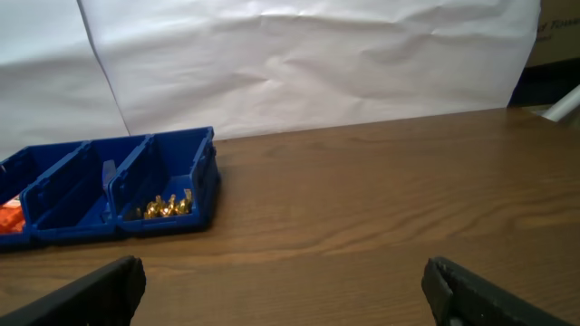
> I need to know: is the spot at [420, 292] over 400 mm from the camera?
No
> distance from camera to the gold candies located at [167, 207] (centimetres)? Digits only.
39.9
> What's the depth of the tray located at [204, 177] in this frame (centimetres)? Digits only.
38.4
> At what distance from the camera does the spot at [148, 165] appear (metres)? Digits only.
0.421
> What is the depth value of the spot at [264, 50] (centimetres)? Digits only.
53.1
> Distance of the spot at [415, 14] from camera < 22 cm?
No
